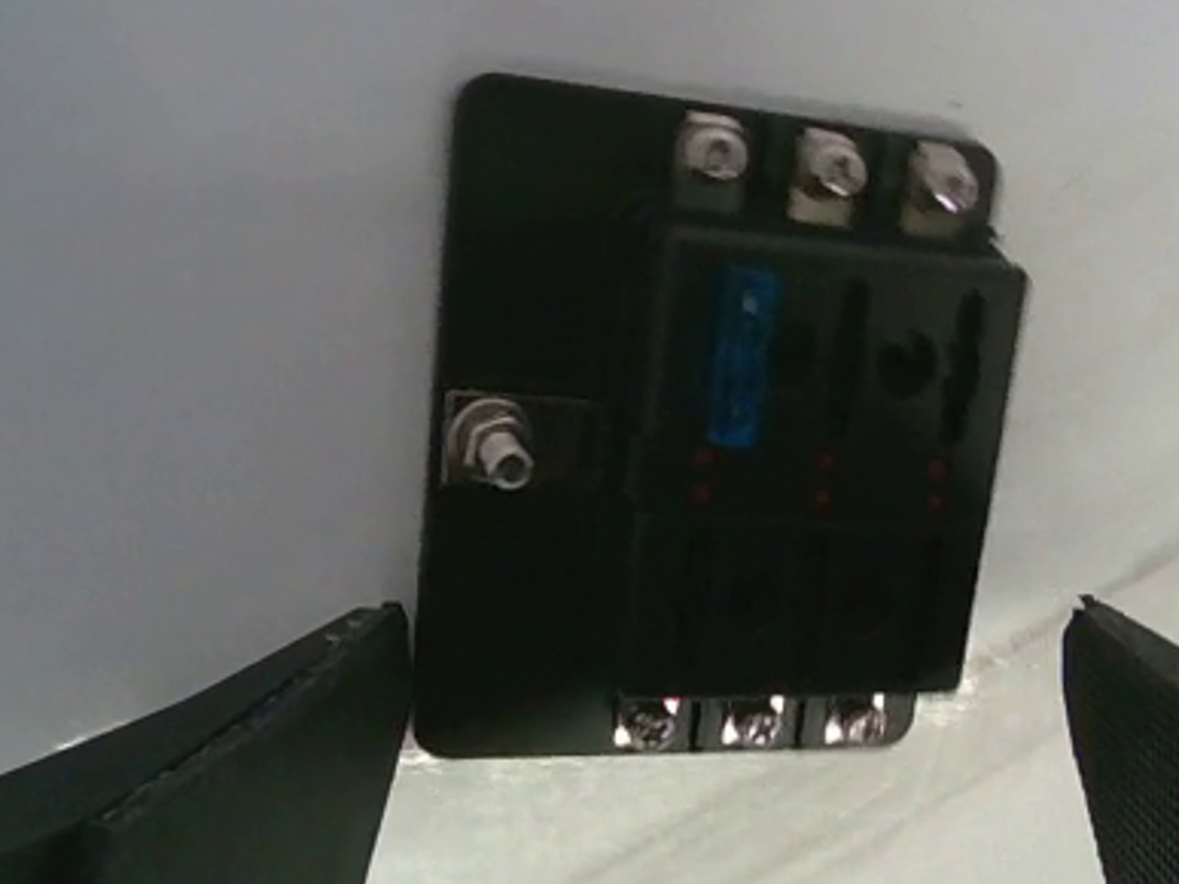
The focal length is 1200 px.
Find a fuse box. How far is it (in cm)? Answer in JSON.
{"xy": [720, 428], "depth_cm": 13.7}
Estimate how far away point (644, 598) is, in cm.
14.1
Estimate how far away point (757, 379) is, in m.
0.137
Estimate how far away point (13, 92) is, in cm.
12.5
